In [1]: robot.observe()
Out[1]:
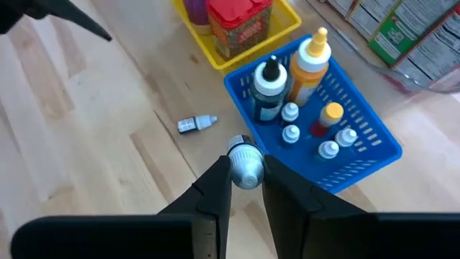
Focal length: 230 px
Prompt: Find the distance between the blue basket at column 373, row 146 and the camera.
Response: about 23.5 cm

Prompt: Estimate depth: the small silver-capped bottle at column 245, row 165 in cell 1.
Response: about 9.5 cm

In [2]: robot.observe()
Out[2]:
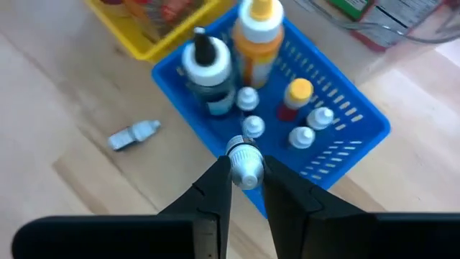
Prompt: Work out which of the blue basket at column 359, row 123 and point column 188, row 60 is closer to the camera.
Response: point column 188, row 60

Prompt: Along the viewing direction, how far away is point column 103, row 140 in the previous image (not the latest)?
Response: about 30.0 cm

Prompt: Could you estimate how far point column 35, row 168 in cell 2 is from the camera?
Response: about 22.7 cm

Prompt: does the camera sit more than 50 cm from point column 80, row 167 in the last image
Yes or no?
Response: no

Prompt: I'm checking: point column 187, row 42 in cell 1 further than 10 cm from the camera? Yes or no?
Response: yes

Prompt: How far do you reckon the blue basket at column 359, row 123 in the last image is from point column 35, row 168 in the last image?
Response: about 30.1 cm

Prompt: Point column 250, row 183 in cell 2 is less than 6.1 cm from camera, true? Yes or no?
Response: no

